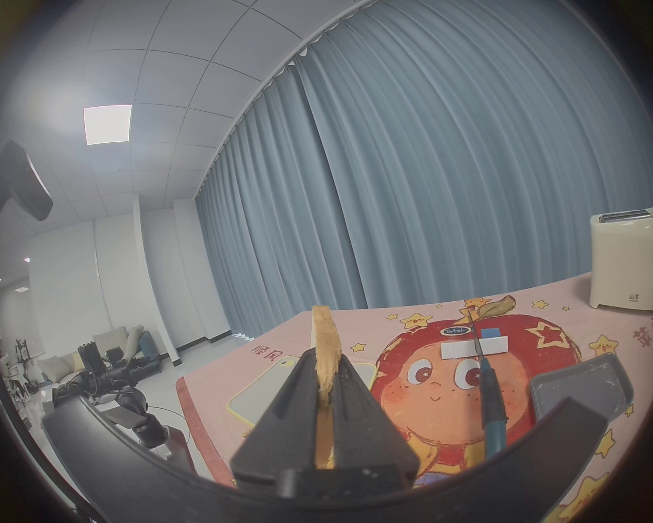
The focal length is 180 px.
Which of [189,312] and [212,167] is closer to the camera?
[212,167]

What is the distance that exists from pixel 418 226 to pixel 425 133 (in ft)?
1.667

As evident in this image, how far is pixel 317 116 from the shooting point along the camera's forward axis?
1058 mm

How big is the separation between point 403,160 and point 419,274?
2.145 feet

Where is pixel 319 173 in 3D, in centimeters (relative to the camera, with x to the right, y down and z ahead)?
(-4.2, -61.3, 115.2)

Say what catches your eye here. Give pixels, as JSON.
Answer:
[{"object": "dark grey plate", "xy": [581, 384]}, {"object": "knife", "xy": [491, 402]}, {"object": "bread", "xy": [325, 350]}]

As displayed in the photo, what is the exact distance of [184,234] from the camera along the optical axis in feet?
9.229

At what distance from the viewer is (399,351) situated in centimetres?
32.0

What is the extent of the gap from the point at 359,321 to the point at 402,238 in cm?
67.2

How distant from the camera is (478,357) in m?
0.206

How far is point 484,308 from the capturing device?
0.332 metres

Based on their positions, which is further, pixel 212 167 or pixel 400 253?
pixel 212 167

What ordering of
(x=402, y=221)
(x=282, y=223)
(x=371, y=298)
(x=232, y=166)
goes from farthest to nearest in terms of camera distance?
(x=232, y=166) → (x=282, y=223) → (x=371, y=298) → (x=402, y=221)

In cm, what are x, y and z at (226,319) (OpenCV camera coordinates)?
(-194.6, 114.4, 309.9)

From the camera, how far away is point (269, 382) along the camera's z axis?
32.6 centimetres

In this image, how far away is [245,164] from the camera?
1.731 meters

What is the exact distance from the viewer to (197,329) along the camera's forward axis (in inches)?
109.70

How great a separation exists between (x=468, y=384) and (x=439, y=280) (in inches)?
32.57
